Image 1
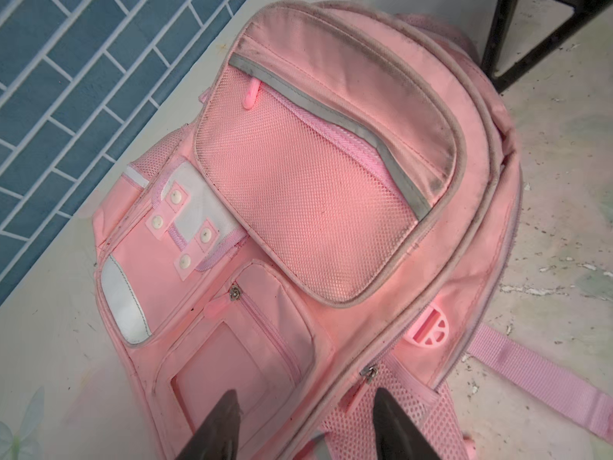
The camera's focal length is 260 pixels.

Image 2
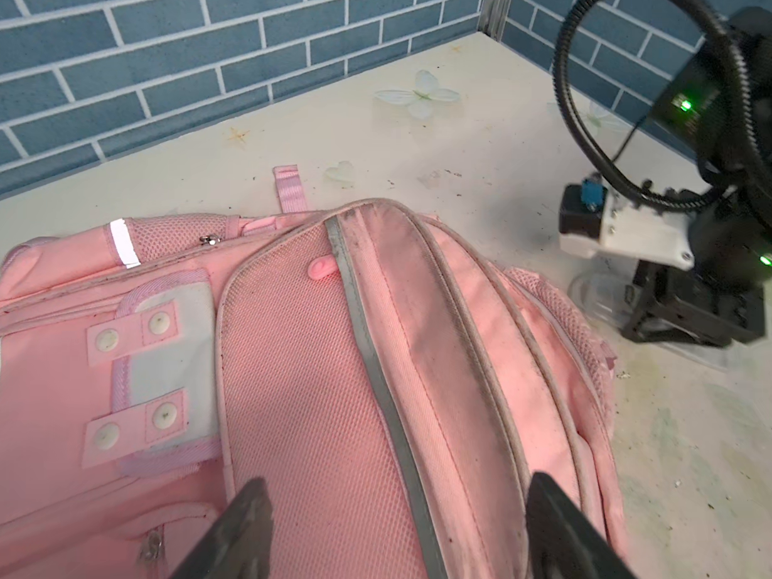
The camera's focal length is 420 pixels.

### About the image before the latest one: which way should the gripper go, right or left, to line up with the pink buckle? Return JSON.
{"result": "right"}

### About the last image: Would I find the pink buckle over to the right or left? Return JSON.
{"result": "left"}

